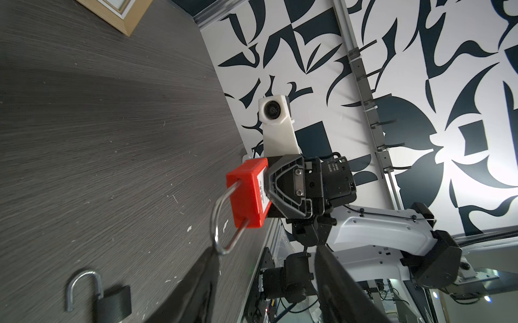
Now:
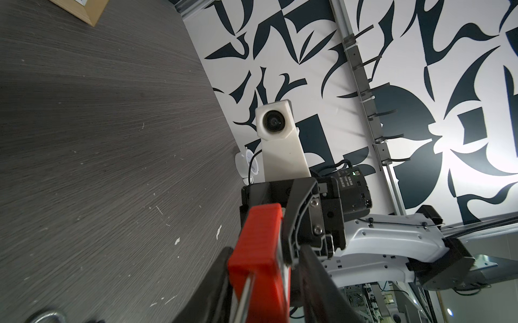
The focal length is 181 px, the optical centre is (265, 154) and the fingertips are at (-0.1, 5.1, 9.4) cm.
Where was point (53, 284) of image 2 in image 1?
[92, 248]
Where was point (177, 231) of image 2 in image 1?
[189, 219]
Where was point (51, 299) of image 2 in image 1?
[90, 261]
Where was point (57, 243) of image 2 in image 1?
[96, 216]
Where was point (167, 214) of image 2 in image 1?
[181, 203]
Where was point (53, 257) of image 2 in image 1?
[92, 226]
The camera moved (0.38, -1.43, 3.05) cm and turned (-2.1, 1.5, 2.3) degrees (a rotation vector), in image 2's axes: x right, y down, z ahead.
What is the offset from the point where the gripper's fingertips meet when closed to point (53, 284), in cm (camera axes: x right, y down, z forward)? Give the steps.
In image 1: (92, 248)
Lens distortion: small
With the camera's turn undone = (92, 248) rotated by (2.1, -1.5, -2.3) degrees = (90, 249)
Shift in x = 90 - 53 = 37 px
Pixels from centre = 90 - 265 = -175 px
Depth = (focal length · move right - pixels from centre · move ahead) / shift = (181 · 0.38 - (-175) · 3.05) / 37 = (68.78 - (-533.75)) / 37 = 602.53 / 37 = 16.3 cm
Right of the camera ≈ -19.1 cm
Down from the camera ≈ 10.9 cm
From the fingertips = (right, down, depth) - fingertips = (-19.1, 10.9, 16.3) - (-0.1, 5.1, 9.4) = (-19.0, 5.8, 6.9) cm
If I closed now, would that point be between the fingertips? no
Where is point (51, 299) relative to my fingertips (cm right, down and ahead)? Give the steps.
In image 1: (90, 261)
Lens distortion: small
With the camera's turn undone = (90, 261) rotated by (2.1, -1.5, -2.3) degrees = (89, 262)
Shift in x = 89 - 51 = 38 px
Pixels from centre = 89 - 265 = -176 px
Depth = (focal length · move right - pixels from centre · move ahead) / shift = (181 · 0.38 - (-176) · 3.05) / 38 = (68.78 - (-536.8)) / 38 = 605.58 / 38 = 15.9 cm
Right of the camera ≈ -18.8 cm
Down from the camera ≈ 11.9 cm
From the fingertips = (right, down, depth) - fingertips = (-18.8, 11.9, 15.9) - (-0.1, 5.1, 9.4) = (-18.7, 6.8, 6.5) cm
If I closed now, would that point be between the fingertips? no
